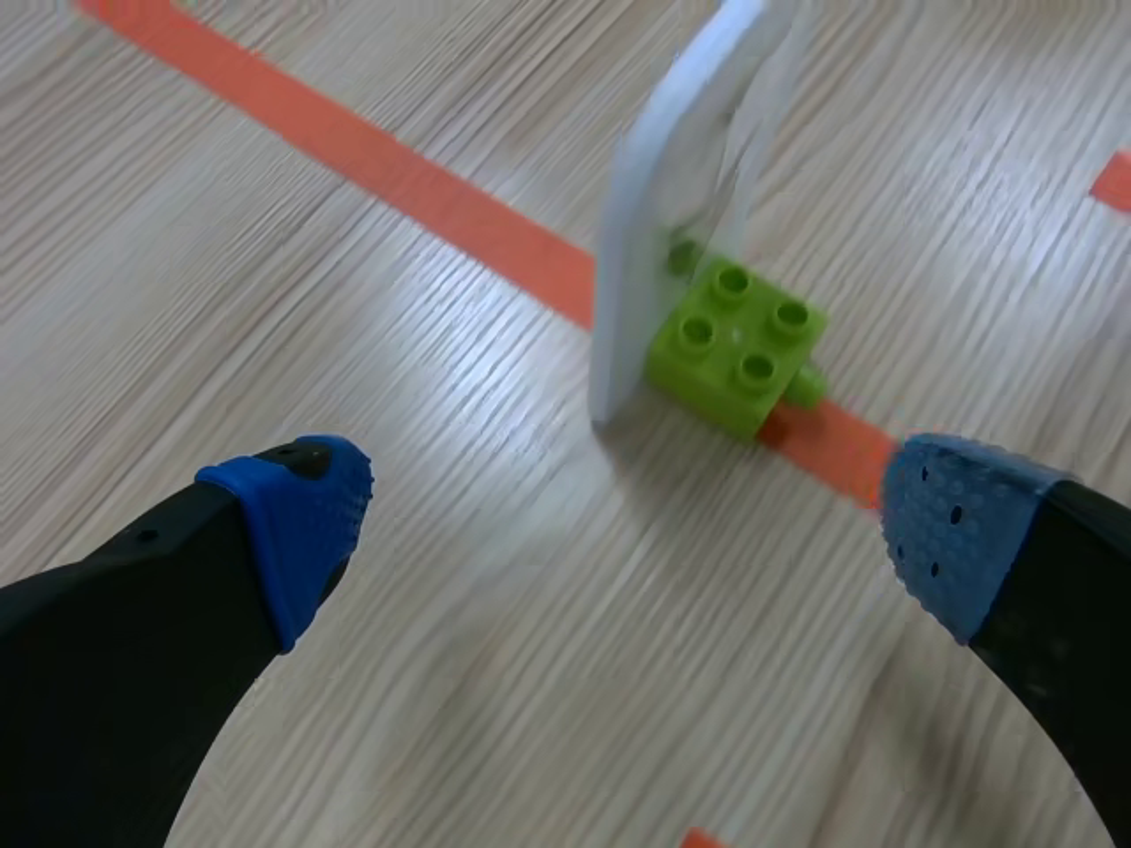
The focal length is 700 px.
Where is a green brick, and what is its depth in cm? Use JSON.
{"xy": [728, 354], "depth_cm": 16.5}
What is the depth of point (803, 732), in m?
0.156
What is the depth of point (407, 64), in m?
0.228
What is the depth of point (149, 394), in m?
0.195
